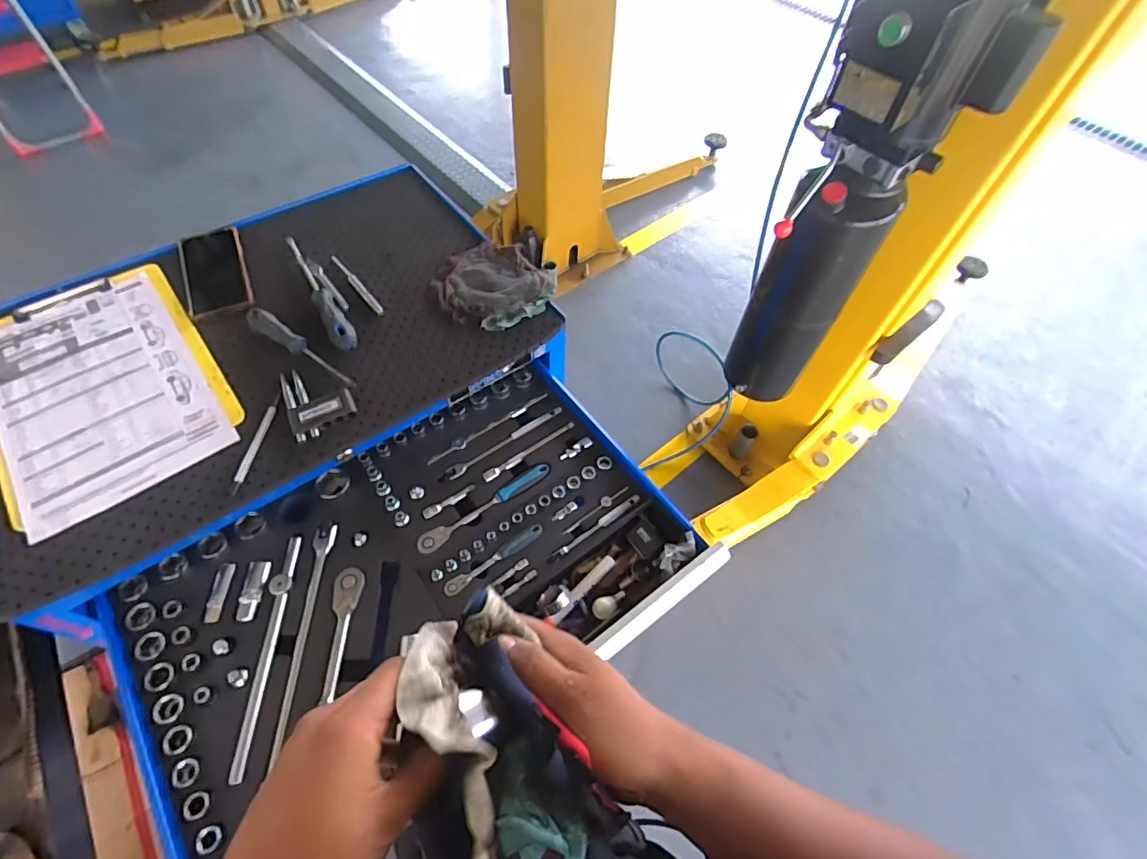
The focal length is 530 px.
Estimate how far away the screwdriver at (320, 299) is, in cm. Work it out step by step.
Edges: (292, 237), (344, 351)
Real size across the line of sight: about 17.6 cm
Size in pixels = sqrt((344 - 292)^2 + (351 - 237)^2) = 125 px
Distance = focal length * real size / size in pixels = 530 * 17.6 / 125 = 74.6 cm
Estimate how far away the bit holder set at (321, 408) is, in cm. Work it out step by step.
Edges: (292, 370), (319, 436)
Real size across the line of sight: about 8.8 cm
Size in pixels = sqrt((319 - 292)^2 + (436 - 370)^2) = 71 px
Distance = focal length * real size / size in pixels = 530 * 8.8 / 71 = 65.7 cm
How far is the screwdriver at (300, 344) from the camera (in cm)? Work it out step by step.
Edges: (245, 318), (356, 384)
Real size across the line of sight: about 16.7 cm
Size in pixels = sqrt((356 - 245)^2 + (384 - 318)^2) = 129 px
Distance = focal length * real size / size in pixels = 530 * 16.7 / 129 = 68.6 cm
